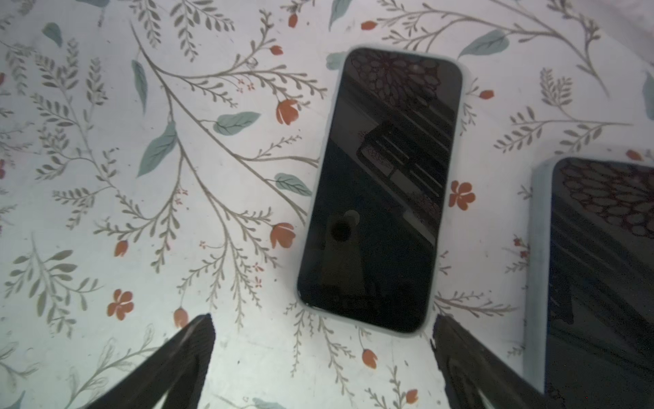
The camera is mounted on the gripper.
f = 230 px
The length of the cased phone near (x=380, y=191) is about 14.8cm.
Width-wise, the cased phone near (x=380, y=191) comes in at 7.1cm.
